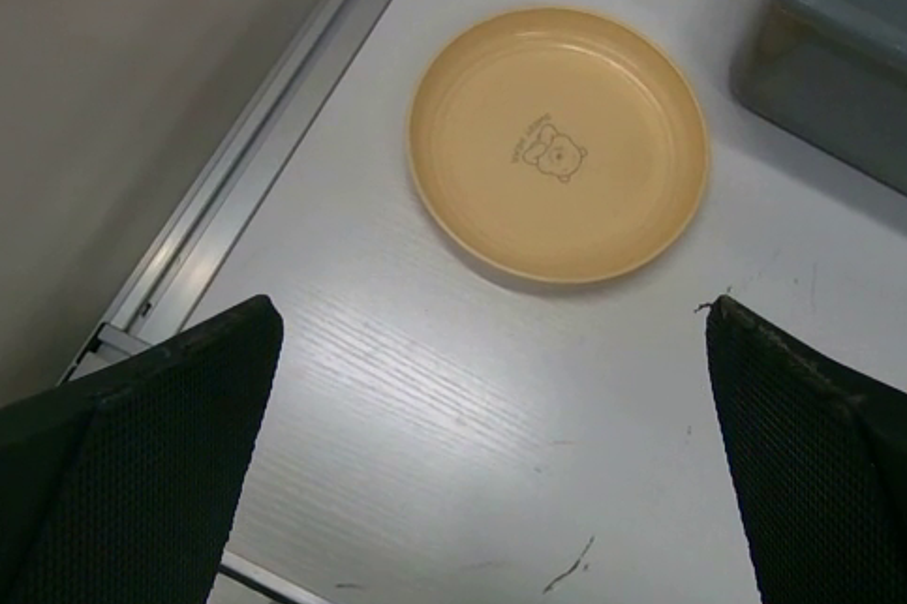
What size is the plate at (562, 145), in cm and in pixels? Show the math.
Actual size ≈ 19.6 cm
Edge pixels: (408, 145), (708, 145)
Size in the image = 708 - 408 = 300 px
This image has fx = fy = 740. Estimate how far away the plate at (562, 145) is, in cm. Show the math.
Depth = focal length · actual size / size in the image = 740 · 19.6 / 300 = 48.3 cm
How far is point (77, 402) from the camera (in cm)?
9.0
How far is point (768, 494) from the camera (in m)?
0.109
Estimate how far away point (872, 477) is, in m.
0.078
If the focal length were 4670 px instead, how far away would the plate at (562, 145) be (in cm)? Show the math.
Depth = focal length · actual size / size in the image = 4670 · 19.6 / 300 = 305.1 cm
